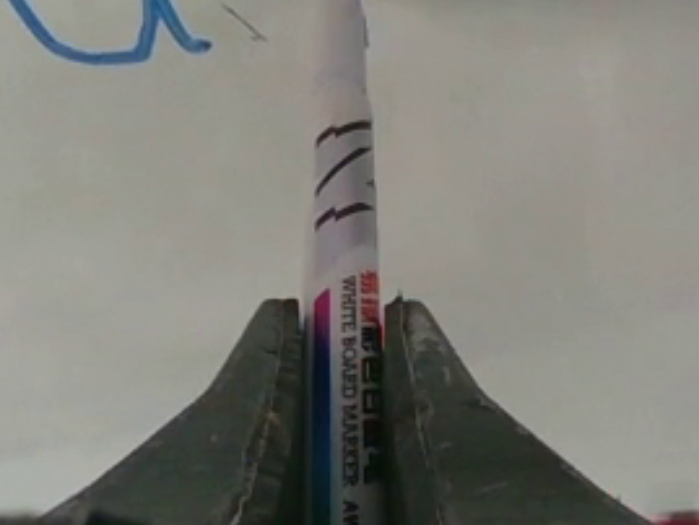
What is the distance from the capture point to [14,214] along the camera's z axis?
237 mm

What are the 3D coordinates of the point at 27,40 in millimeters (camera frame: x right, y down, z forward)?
(-58, -40, 198)

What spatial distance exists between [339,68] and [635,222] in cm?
9.6

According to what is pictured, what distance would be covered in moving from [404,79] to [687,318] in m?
0.11

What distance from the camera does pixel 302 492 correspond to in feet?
0.36

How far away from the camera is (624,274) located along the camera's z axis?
0.841 feet

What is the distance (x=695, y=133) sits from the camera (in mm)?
218

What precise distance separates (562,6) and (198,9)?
63mm

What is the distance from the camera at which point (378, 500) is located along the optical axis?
11.5 centimetres

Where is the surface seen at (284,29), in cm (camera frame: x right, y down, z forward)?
(-1.1, -4.1, 19.6)

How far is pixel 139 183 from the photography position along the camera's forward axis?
0.752 ft

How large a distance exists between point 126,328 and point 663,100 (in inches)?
5.45

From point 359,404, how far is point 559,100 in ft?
0.35

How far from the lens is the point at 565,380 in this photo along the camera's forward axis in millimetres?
295

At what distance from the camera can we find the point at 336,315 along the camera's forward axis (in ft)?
0.45

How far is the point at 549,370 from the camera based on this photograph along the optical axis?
0.29 metres

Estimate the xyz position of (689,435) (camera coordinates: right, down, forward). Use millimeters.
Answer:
(96, 48, 318)
